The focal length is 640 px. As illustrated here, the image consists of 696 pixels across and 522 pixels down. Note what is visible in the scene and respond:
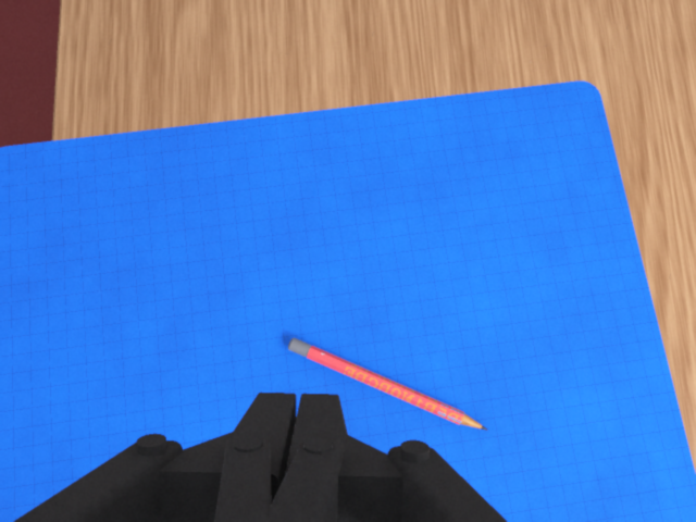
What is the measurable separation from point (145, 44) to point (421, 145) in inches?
6.94

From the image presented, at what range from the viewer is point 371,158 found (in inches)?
14.48

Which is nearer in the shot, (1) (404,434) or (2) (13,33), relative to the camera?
(1) (404,434)

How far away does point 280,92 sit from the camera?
0.376 m

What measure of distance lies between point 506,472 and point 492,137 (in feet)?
0.614

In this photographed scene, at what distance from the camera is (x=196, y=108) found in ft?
1.222

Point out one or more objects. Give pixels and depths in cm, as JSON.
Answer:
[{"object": "pencil", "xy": [383, 383], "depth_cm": 33.2}]

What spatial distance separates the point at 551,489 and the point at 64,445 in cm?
25.2

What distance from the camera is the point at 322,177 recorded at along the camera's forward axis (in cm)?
36.4

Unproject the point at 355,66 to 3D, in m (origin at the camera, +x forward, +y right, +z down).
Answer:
(0.381, 0.004, -0.116)

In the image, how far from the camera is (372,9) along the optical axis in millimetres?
391

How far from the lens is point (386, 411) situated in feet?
1.099

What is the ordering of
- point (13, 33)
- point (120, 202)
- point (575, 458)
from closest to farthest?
1. point (575, 458)
2. point (120, 202)
3. point (13, 33)

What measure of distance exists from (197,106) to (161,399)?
0.169 meters

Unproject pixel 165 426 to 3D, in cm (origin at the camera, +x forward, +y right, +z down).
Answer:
(33.0, -9.5, 8.6)

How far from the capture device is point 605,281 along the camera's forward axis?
1.163ft

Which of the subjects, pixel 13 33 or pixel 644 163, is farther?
pixel 13 33

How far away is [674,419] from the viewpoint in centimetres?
33.8
